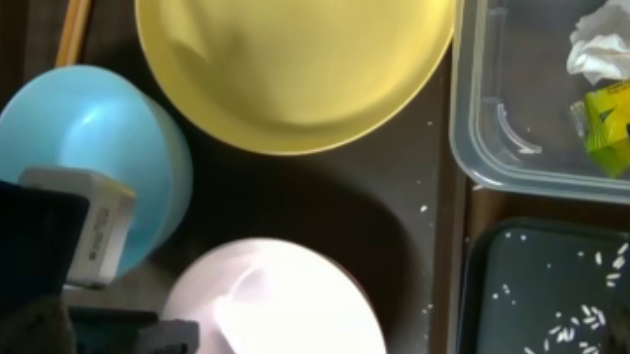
What is the true 3D distance from the spot at (213, 331) to the spot at (564, 16)? Round it. Tell me briefly. -> About 25 cm, straight-line.
Where along the depth axis is the spot at (185, 74), counting from the camera? Round it. Tell me briefly. -> Close to 33 cm.
i need the depth for the spot at (213, 331)
Round it. Tell me briefly. -> 32 cm or so.
In terms of distance to the camera, which is greater: the spot at (51, 92) or the spot at (564, 16)? Answer in a sentence. -> The spot at (51, 92) lies farther out.
